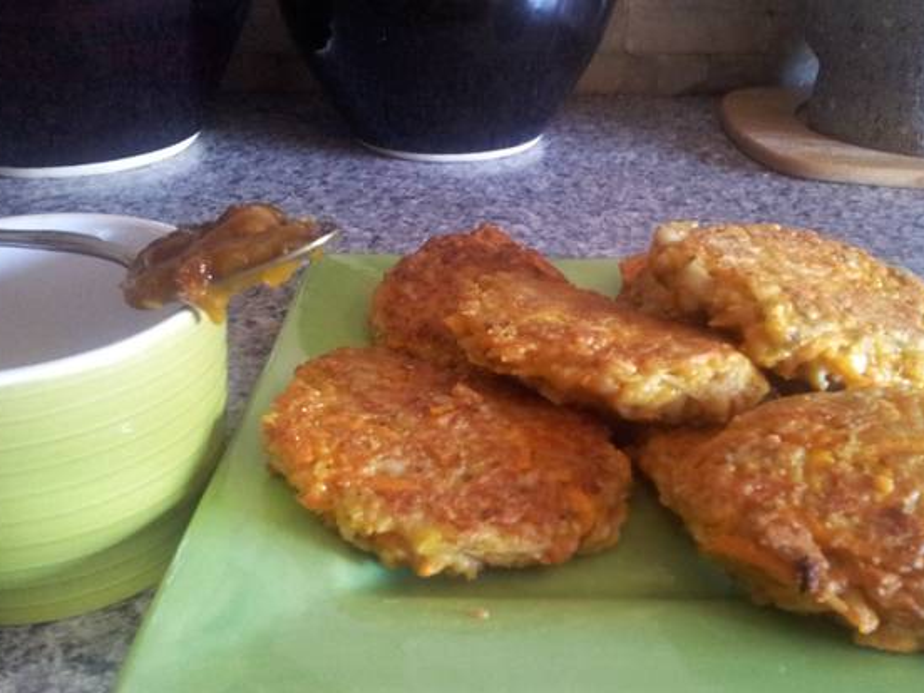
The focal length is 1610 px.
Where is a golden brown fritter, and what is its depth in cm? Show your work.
Position in the image: (444, 464)
Edge pixels: (266, 417), (625, 511)
Size in pixels = sqrt((625 - 266)**2 + (511 - 417)**2) = 371 px
Real size ~ 8.3 cm
Distance from the camera = focal length * real size / size in pixels = 1610 * 8.3 / 371 = 36.0 cm
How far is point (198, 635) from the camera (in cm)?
32.0
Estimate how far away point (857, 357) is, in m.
0.379
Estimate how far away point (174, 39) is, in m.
0.508
